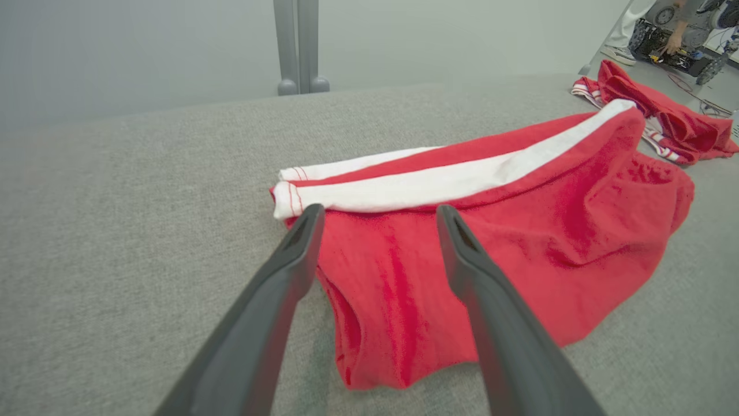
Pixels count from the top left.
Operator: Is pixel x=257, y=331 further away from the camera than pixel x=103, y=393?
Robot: no
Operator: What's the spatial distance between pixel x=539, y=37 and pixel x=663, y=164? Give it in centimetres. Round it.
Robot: I'd say 73cm.
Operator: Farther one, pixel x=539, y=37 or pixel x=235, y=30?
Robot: Probably pixel x=539, y=37.
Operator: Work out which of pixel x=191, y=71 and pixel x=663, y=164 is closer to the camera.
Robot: Pixel x=663, y=164, it seems.
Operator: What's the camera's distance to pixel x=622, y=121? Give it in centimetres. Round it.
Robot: I'd estimate 20cm.
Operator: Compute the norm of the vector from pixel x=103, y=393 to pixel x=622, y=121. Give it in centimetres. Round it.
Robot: About 35cm, straight-line.
